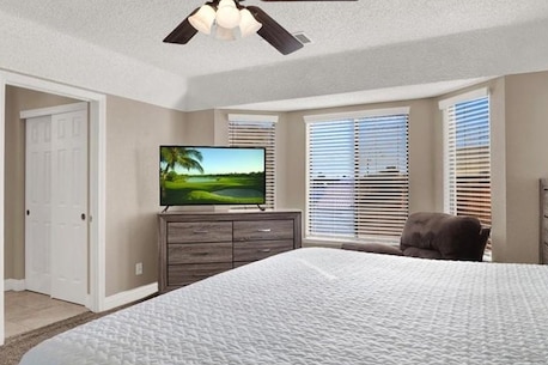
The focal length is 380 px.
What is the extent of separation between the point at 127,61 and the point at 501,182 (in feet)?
12.1

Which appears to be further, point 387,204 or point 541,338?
point 387,204

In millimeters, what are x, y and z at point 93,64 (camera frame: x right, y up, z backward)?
(-1659, 1099, -3597)

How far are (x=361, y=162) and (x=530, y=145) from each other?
1904 mm

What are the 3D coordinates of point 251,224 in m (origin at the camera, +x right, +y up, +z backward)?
(-0.23, -0.46, -4.18)

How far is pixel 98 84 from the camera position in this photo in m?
3.80

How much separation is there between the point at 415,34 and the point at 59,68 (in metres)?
3.09

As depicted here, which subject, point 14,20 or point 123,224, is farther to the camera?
point 123,224

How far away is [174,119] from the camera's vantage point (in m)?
4.75

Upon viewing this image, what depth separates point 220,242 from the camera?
13.6 feet

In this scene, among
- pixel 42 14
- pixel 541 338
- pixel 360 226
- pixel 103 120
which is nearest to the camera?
pixel 541 338

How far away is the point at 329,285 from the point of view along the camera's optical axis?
156cm

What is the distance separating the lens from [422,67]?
3.37 m

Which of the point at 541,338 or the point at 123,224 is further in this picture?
the point at 123,224

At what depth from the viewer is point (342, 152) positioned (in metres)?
4.76

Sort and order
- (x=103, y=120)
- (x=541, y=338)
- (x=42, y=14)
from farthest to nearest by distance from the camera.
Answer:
(x=103, y=120)
(x=42, y=14)
(x=541, y=338)

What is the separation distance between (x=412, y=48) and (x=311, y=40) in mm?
910

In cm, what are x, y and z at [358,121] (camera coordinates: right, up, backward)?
(106, 76, -465)

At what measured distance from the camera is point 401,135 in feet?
14.4

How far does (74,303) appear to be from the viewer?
14.0 ft

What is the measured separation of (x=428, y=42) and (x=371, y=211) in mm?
2098

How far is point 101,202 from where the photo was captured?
393 cm

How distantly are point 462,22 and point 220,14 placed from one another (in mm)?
2023
